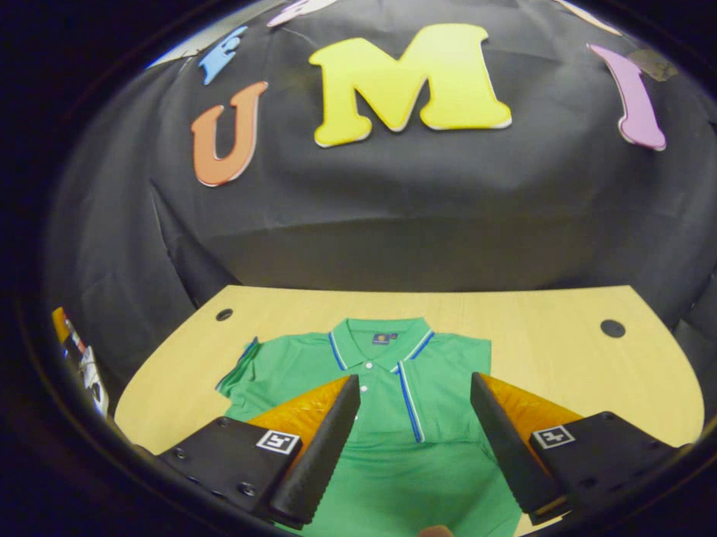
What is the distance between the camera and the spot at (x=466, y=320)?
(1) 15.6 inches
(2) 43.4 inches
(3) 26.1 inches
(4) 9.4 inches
(1)
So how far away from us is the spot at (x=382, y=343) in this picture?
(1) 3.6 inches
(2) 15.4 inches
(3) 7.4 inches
(2)
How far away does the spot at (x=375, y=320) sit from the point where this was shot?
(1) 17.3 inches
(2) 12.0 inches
(1)
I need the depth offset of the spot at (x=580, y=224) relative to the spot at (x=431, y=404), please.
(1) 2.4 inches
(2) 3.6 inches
(1)
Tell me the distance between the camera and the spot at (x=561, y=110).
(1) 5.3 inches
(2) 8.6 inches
(2)
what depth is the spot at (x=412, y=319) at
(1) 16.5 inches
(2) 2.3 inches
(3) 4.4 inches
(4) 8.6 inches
(1)
